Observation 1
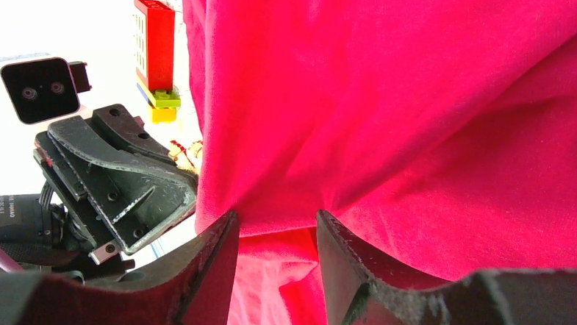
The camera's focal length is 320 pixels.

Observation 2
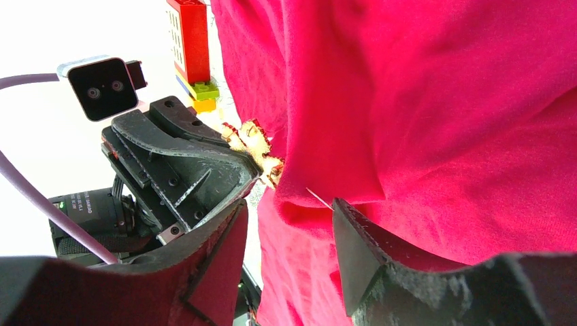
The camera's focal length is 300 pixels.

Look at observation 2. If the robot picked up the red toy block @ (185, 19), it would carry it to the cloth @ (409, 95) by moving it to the right in the frame.
